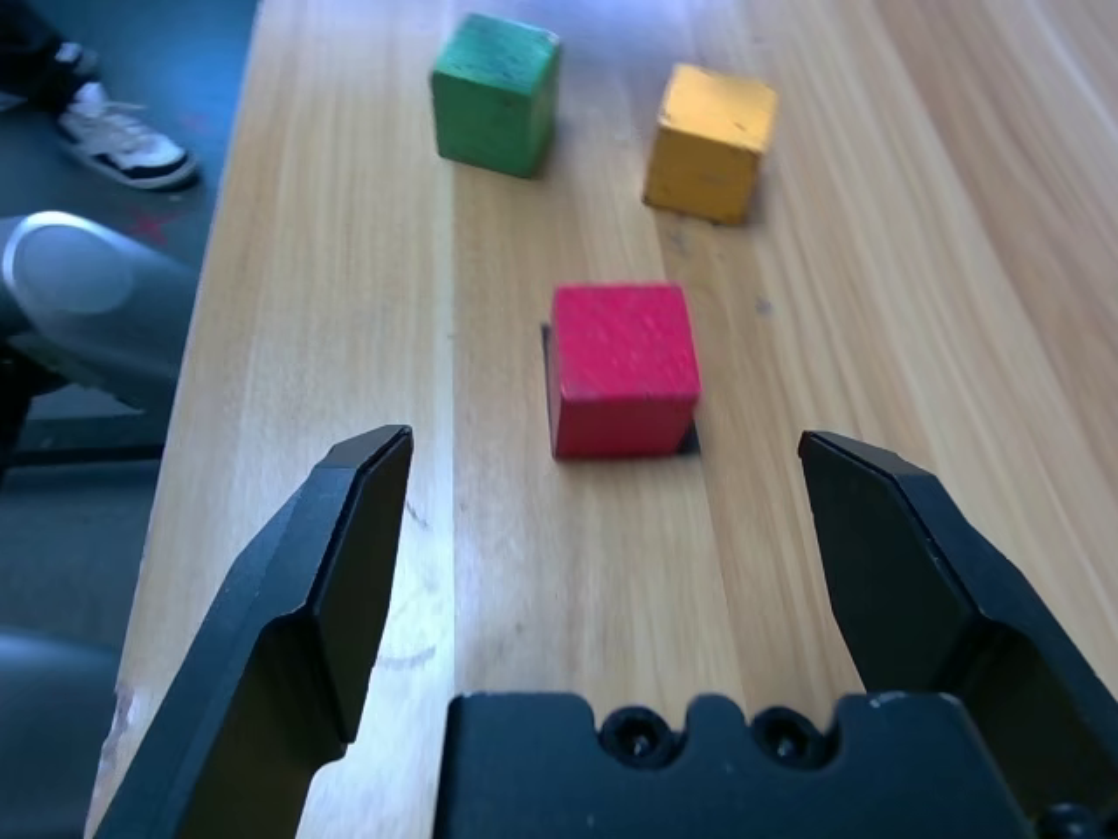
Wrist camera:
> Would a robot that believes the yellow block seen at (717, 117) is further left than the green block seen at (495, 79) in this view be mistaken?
yes
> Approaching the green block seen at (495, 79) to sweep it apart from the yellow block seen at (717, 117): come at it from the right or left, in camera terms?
right
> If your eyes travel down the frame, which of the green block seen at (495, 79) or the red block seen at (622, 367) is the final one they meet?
the red block
